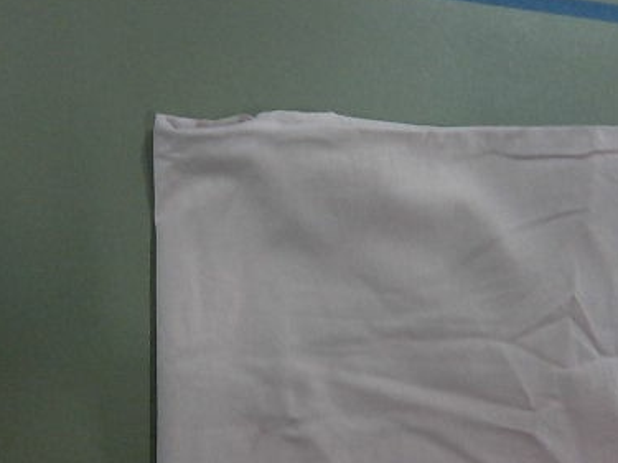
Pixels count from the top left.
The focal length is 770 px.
How far away from the viewer does the point at column 524, row 343 sit? Round it.
34 centimetres
what depth is the point at column 358, row 25 at
Round it.
37 centimetres
In the actual world, the point at column 358, row 25 is how far from the point at column 22, row 56? Round it.
16 centimetres
What's the spatial distance between the point at column 188, row 195 and the point at column 322, row 313? Round it.
8 centimetres
Please determine how far apart the point at column 369, row 61 and the point at column 524, row 343 are. Round it.
15 centimetres
Can you tell how far the point at column 322, row 313 is from the camera? Round it.
34 centimetres
What's the distance to the point at column 22, row 56 from the camera position? Round it.
35 centimetres
